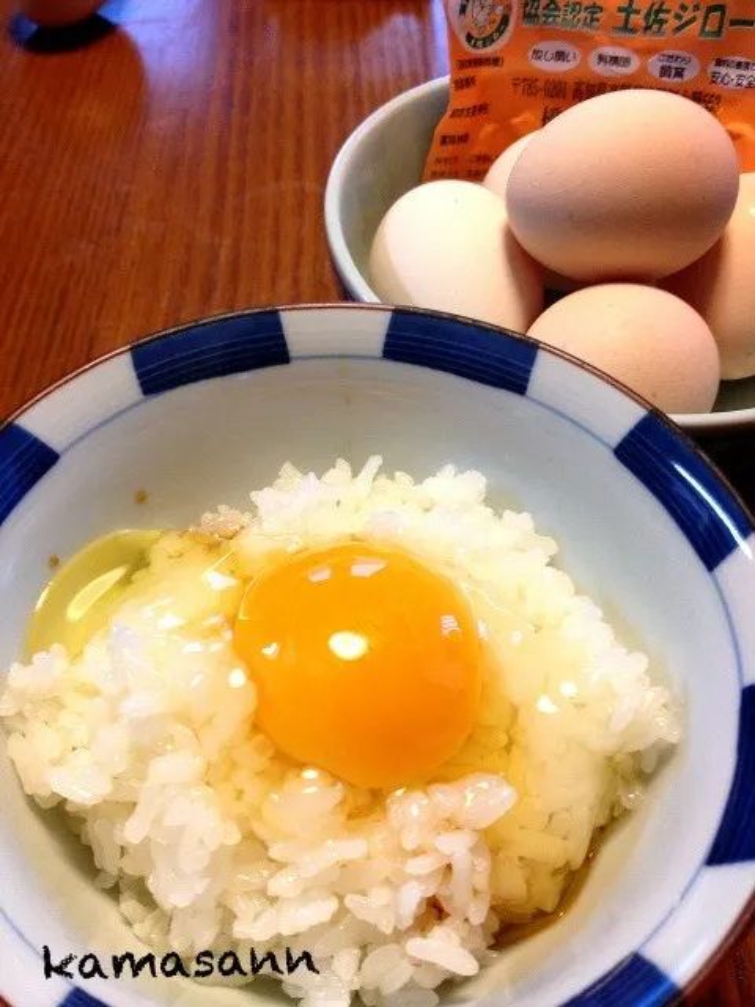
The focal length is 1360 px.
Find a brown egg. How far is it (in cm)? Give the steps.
Location: (623, 188)
Opposite edges: (508, 217), (736, 158)
Apparent span = √((736 − 508)² + (217 − 158)²) = 236 px
Actual span ≈ 5.5 cm
Depth = focal length × actual span ÷ apparent span = 1360 × 5.5 ÷ 236 = 31.7 cm
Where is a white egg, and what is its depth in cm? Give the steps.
Location: (639, 342)
Opposite edges: (554, 304), (718, 378)
Apparent span = √((718 − 554)² + (378 − 304)²) = 180 px
Actual span ≈ 4.1 cm
Depth = focal length × actual span ÷ apparent span = 1360 × 4.1 ÷ 180 = 31.0 cm
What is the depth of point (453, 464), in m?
0.307
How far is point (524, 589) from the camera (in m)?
0.284
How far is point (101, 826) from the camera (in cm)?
25.7
